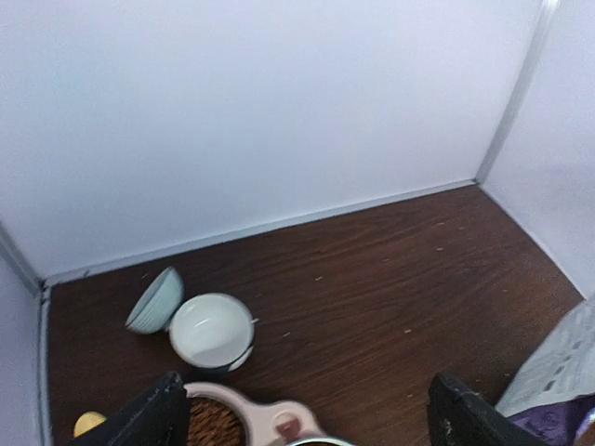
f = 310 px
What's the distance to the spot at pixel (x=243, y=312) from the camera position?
42.1 centimetres

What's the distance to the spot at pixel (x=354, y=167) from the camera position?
64.8 centimetres

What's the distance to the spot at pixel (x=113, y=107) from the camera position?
35.5 centimetres

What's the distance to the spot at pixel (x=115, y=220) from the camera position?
47.3 centimetres

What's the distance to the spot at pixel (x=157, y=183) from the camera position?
46.9 centimetres

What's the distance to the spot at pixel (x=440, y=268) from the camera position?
60.0 centimetres

